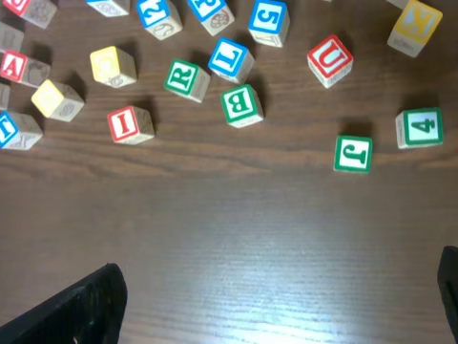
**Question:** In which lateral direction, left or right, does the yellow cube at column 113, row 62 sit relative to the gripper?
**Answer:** Left!

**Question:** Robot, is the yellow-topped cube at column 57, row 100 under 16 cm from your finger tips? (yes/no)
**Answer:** No.

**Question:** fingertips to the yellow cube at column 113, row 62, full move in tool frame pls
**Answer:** 16.1 cm left, 4.1 cm up and 25.3 cm forward.

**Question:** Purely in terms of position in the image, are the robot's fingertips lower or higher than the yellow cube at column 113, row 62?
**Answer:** Lower.

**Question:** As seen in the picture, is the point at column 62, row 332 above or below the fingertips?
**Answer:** Below.

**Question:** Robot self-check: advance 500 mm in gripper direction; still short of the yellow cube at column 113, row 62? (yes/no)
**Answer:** No.

